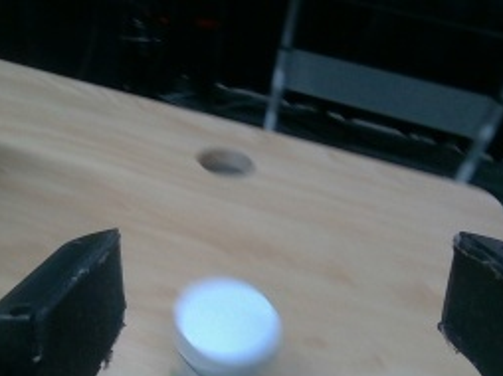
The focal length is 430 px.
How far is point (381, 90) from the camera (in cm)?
149.8
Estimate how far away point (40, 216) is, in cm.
28.4
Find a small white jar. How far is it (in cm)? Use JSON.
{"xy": [228, 327], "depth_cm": 16.6}
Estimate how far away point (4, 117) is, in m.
0.384
